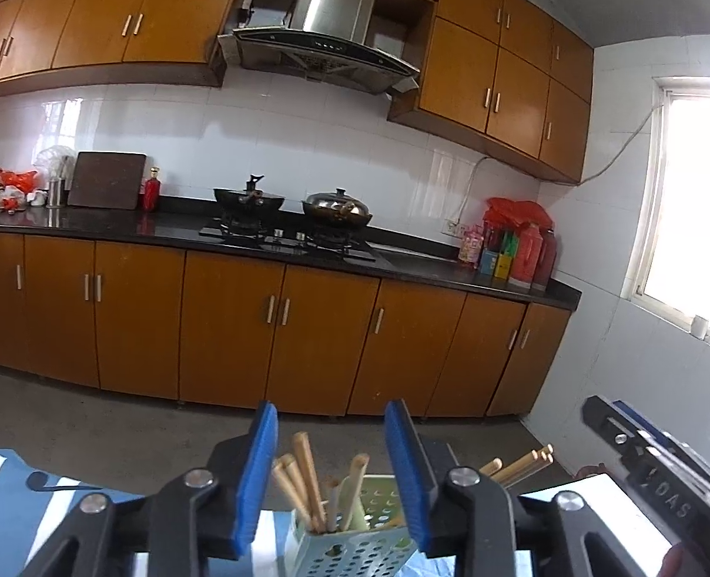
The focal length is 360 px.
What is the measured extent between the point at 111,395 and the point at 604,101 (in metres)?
3.123

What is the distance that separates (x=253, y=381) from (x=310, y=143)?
1.215m

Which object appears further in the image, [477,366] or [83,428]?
[477,366]

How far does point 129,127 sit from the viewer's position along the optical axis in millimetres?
1498

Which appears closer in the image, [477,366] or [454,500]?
[454,500]

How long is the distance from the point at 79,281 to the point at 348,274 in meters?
1.101

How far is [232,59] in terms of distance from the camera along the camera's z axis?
143.2 cm

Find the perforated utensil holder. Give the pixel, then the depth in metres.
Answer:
(345, 556), 0.266 metres

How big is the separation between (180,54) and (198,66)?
10.4 centimetres

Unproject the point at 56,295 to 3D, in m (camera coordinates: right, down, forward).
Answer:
(-1.225, -0.003, 1.114)

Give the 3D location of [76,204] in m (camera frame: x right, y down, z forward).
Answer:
(-1.431, -0.484, 1.437)

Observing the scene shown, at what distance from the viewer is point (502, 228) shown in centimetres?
200.5

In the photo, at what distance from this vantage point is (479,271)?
2.021 metres

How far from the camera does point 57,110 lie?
4.365 ft

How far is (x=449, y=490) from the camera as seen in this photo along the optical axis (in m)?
0.075

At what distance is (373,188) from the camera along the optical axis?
6.307 ft

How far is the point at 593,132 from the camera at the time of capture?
169.4cm
